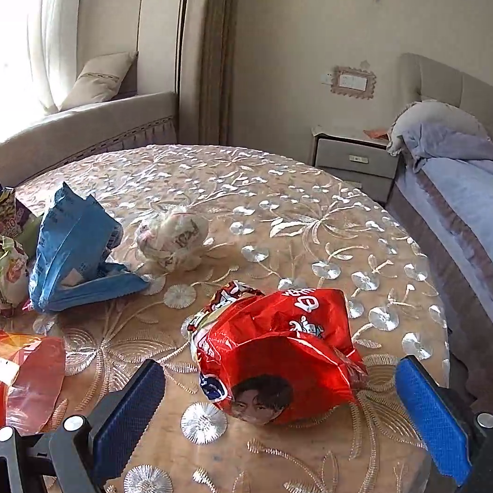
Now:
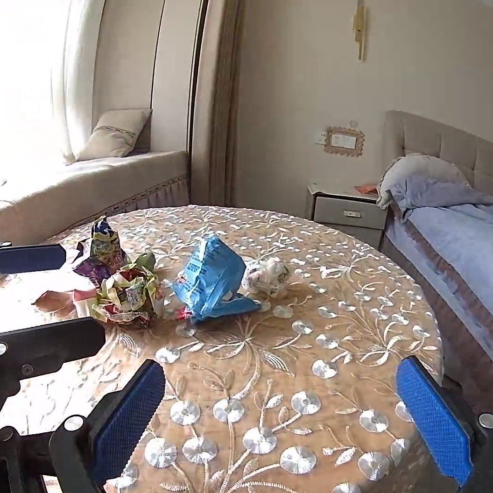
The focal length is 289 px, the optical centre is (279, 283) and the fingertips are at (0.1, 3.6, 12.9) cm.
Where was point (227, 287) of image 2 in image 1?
[67, 266]
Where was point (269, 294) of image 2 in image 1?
[163, 265]
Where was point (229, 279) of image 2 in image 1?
[73, 252]
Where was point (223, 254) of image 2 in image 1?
[68, 212]
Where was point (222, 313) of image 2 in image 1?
[72, 303]
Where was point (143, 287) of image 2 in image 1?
out of view
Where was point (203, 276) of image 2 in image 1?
[42, 248]
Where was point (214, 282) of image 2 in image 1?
[52, 257]
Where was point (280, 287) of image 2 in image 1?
[180, 254]
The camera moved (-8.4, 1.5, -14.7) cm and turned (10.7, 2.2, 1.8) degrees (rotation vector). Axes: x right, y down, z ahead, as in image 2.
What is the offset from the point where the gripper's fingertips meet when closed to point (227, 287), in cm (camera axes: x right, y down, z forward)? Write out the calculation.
Match in image 1: (67, 266)
Lens distortion: too large to triangulate
Depth: about 28.6 cm
Right of the camera: about -5.3 cm
Down from the camera: about 0.4 cm
Offset = (right, down, depth) - fingertips = (-5.3, 0.4, 28.6) - (0.1, 3.6, 12.9) = (-5.4, -3.2, 15.7) cm
Is that point where the fingertips would close? no
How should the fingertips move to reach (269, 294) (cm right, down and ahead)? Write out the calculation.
Match in image 1: (163, 265)
Lens distortion: small
With the camera's turn undone = (163, 265) rotated by (-10.7, -2.2, -1.8) degrees = (149, 323)
Parallax in x = 149 - 269 = -120 px
Pixels from centre = 149 - 279 = -130 px
Depth = (focal length * move right - pixels from centre * move ahead) / parallax = (289 * (-8.4) - (-130) * (-14.7)) / (-120) = (-2427.6 - 1911) / (-120) = -4338.6 / (-120) = 36.2 cm
Right of the camera = (x - centre x) * depth / focal length = (269 - 279) * 36.2 / 289 = -1.3 cm
Down from the camera = (y - centre y) * depth / focal length = (294 - 283) * 36.2 / 289 = 1.4 cm
Offset = (right, down, depth) - fingertips = (-1.3, 1.4, 36.2) - (0.1, 3.6, 12.9) = (-1.4, -2.2, 23.3) cm
Is that point where the fingertips would close? no
